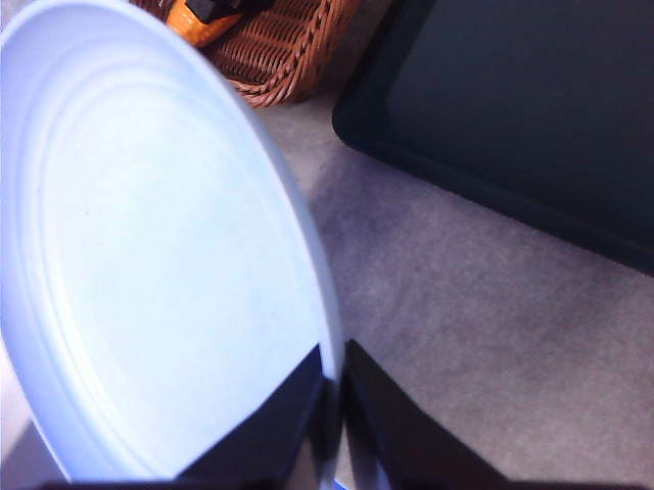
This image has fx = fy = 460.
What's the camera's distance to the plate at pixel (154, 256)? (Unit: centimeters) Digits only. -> 17.1
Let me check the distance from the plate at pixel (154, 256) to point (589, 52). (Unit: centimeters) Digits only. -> 26.9
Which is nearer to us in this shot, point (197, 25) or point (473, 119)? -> point (473, 119)
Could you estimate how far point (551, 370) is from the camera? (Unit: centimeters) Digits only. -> 25.0
